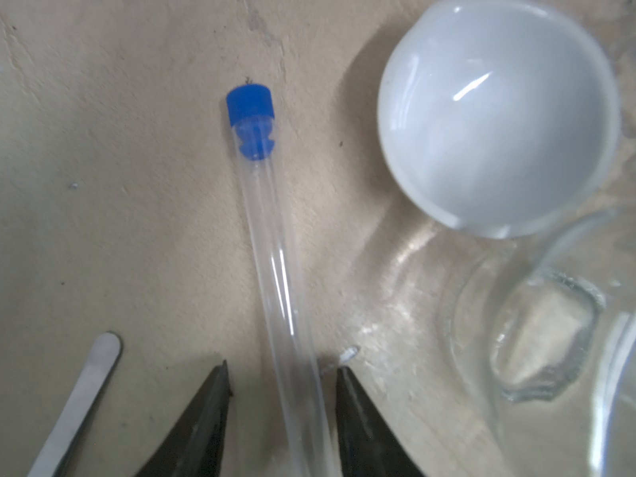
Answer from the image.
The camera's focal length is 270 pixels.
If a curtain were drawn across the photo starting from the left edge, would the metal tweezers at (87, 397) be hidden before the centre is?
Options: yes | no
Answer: yes
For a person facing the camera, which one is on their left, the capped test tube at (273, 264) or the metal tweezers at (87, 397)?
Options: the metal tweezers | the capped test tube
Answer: the capped test tube
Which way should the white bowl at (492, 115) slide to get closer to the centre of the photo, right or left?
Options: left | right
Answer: left
